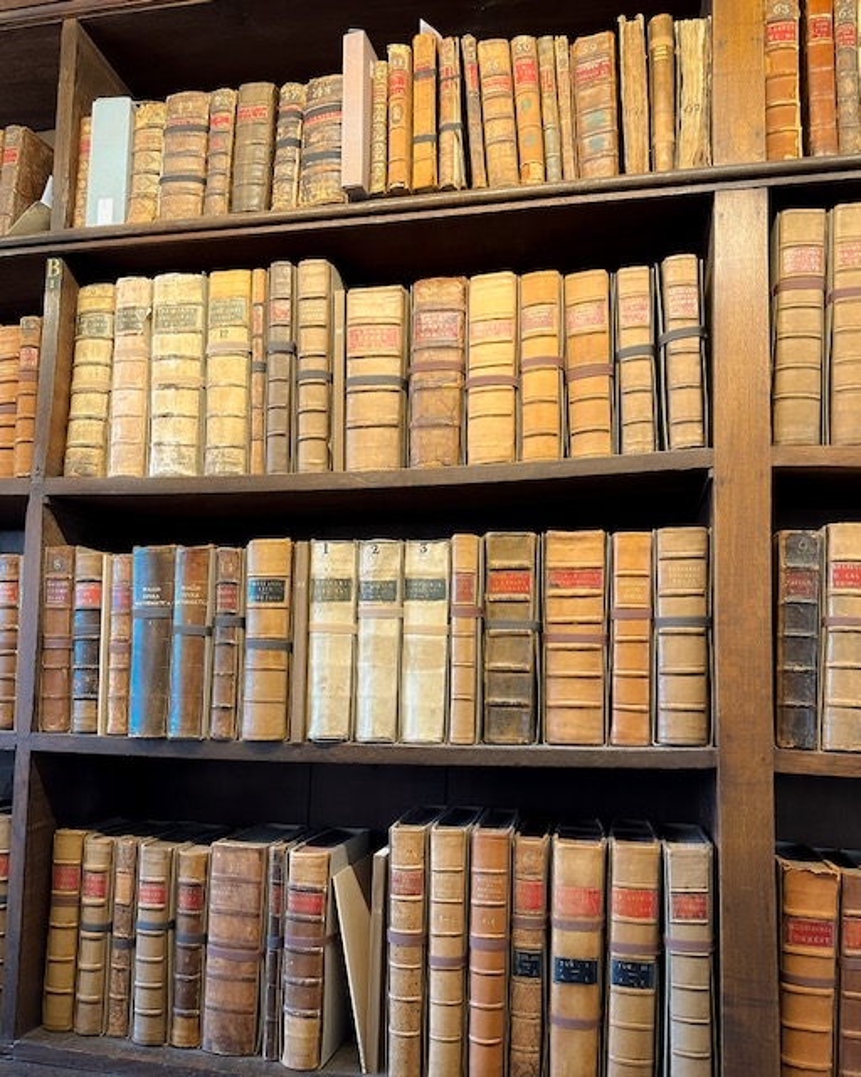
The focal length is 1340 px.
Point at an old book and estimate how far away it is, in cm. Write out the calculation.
Position in the image: (797, 325)
Opposite edges: (796, 443), (799, 209)
Size in pixels = sqrt((799 - 796)^2 + (443 - 209)^2) = 234 px
True size: about 36.2 cm
Distance from the camera = focal length * true size / size in pixels = 1340 * 36.2 / 234 = 207.3 cm
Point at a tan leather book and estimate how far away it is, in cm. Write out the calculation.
Position in the image: (633, 948)
Opposite edges: (629, 1072), (636, 820)
Size in pixels = sqrt((636 - 629)^2 + (1072 - 820)^2) = 252 px
True size: about 38.2 cm
Distance from the camera = focal length * true size / size in pixels = 1340 * 38.2 / 252 = 203.1 cm
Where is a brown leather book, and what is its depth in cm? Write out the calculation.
Position in the image: (574, 636)
Opposite edges: (574, 742), (575, 532)
Size in pixels = sqrt((575 - 574)^2 + (742 - 532)^2) = 210 px
True size: about 33.1 cm
Distance from the camera = focal length * true size / size in pixels = 1340 * 33.1 / 210 = 211.2 cm
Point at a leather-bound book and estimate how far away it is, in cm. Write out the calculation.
Position in the image: (577, 948)
Opposite edges: (574, 1076), (577, 823)
Size in pixels = sqrt((577 - 574)^2 + (1076 - 823)^2) = 253 px
True size: about 38.5 cm
Distance from the camera = focal length * true size / size in pixels = 1340 * 38.5 / 253 = 203.9 cm
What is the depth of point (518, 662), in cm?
213.2
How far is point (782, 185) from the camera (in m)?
2.093
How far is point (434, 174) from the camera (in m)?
2.239
